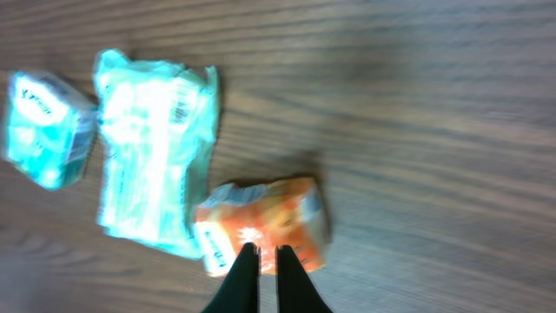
For the small teal packet at (x=159, y=98), the width is 6.3 cm.
At full length, the small teal packet at (x=159, y=98) measures close to 11.3 cm.
